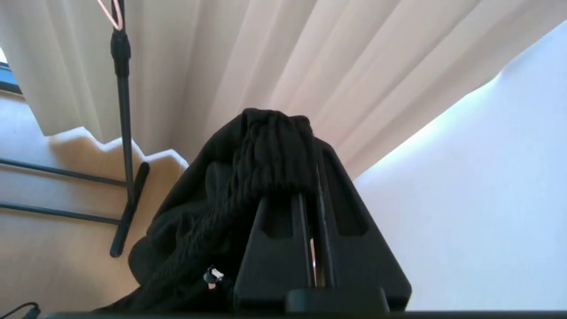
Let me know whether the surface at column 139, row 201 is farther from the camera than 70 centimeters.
yes
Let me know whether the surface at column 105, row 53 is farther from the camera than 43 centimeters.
yes
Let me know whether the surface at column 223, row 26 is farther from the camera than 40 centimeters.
yes
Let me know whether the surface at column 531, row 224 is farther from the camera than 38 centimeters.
yes
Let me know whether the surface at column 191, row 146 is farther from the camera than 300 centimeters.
no
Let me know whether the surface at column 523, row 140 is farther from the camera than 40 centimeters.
yes
